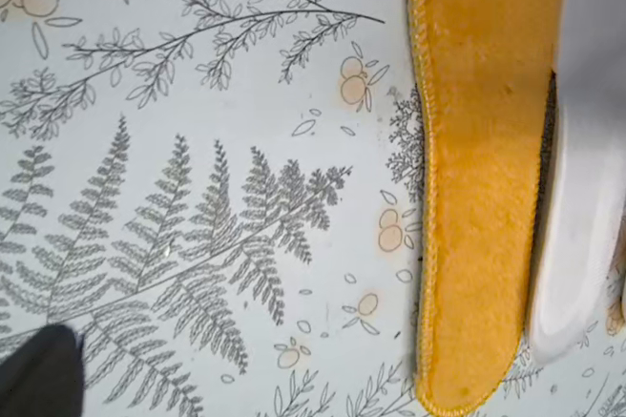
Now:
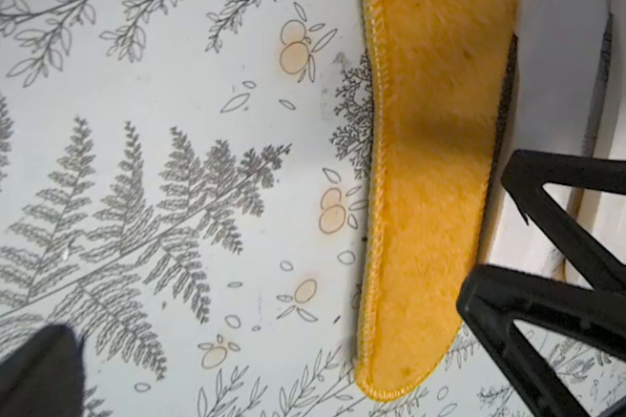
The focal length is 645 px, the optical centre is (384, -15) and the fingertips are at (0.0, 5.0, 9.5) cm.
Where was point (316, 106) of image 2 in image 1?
[373, 133]
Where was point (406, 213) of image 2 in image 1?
[457, 235]
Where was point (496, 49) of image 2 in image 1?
[536, 84]
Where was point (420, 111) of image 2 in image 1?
[466, 140]
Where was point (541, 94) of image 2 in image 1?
[584, 130]
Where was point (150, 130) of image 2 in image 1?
[234, 148]
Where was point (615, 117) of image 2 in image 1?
out of view
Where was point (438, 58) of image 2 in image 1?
[480, 92]
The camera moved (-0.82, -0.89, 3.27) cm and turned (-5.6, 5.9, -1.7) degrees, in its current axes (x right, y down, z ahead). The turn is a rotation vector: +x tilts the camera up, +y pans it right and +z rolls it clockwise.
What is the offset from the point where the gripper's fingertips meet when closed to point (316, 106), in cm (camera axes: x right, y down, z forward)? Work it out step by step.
Same point in image 1: (373, 133)
Lens distortion: small
Corrected for the turn = (373, 133) rotated by (5.6, -5.9, 1.7) degrees = (304, 67)
Shift in y = 67 - 106 = -39 px
Pixels from centre = 67 - (-15) = 82 px
Depth = (focal length · move down - pixels from centre · move ahead) / shift = (645 · (-0.89) - 82 · 3.27) / (-39) = (-574.05 - 268.14) / (-39) = -842.19 / (-39) = 21.6 cm
Right of the camera ≈ -2.3 cm
Down from the camera ≈ 3.8 cm
From the fingertips = (right, down, depth) - fingertips = (-2.3, 3.8, 21.6) - (0.0, 5.0, 9.5) = (-2.3, -1.2, 12.1) cm
Between the fingers? no
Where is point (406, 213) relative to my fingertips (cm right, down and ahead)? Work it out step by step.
Same point in image 1: (457, 235)
Lens distortion: small
Corrected for the turn = (457, 235) rotated by (5.6, -5.9, 1.7) degrees = (383, 165)
Shift in y = 165 - 213 = -48 px
Pixels from centre = 165 - (-15) = 180 px
Depth = (focal length · move down - pixels from centre · move ahead) / shift = (645 · (-0.89) - 180 · 3.27) / (-48) = (-574.05 - 588.6) / (-48) = -1162.65 / (-48) = 24.2 cm
Right of the camera ≈ 0.8 cm
Down from the camera ≈ 8.0 cm
From the fingertips = (right, down, depth) - fingertips = (0.8, 8.0, 24.2) - (0.0, 5.0, 9.5) = (0.8, 3.0, 14.7) cm
Between the fingers? no
